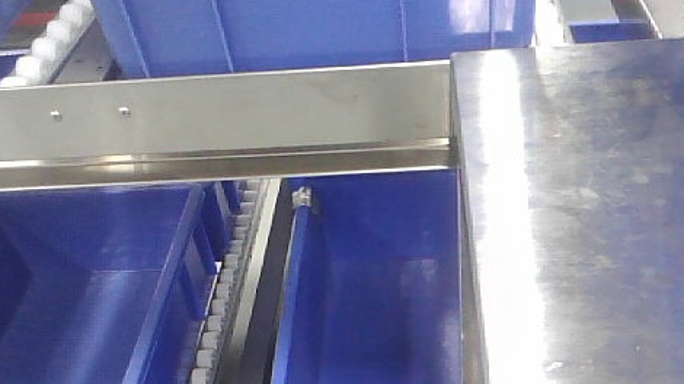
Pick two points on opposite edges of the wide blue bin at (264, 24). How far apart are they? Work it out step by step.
Physical span ≈ 31.2 cm
Edge pixels: (102, 24), (531, 24)
Span in the image = 531 - 102 = 429 px
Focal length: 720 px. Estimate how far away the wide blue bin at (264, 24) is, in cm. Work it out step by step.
Depth = focal length · physical span / span in the image = 720 · 31.2 / 429 = 52.4 cm
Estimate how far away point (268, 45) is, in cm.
53.5
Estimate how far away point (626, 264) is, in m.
0.310
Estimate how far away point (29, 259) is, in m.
1.121
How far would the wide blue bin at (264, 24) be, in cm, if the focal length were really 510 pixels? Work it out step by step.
Depth = focal length · physical span / span in the image = 510 · 31.2 / 429 = 37.1 cm
